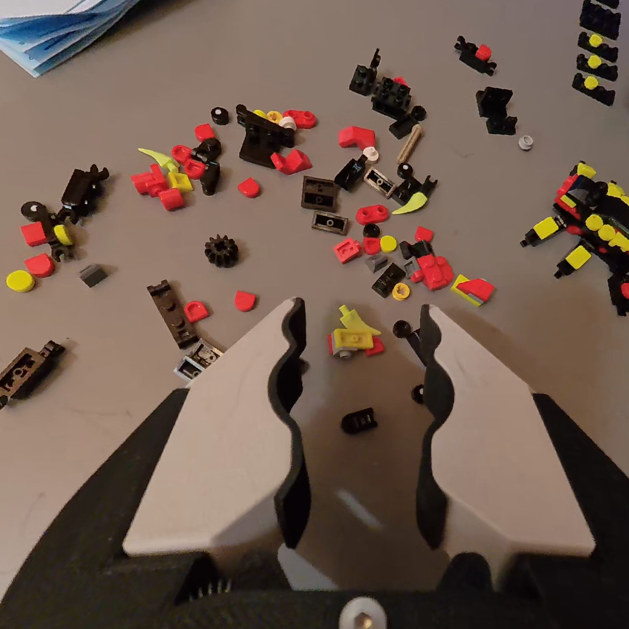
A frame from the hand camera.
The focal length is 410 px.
Prompt: Work out how far the point at (x=117, y=20) is from the point at (x=374, y=149). In cm, please. Number only.
Response: 13.4

Prompt: The point at (x=299, y=81) is how far from the camera (cm)? Number only.
Response: 22.5

Prompt: Would you say the point at (x=16, y=303) or the point at (x=448, y=173) is farther from the camera?
Response: point at (x=448, y=173)

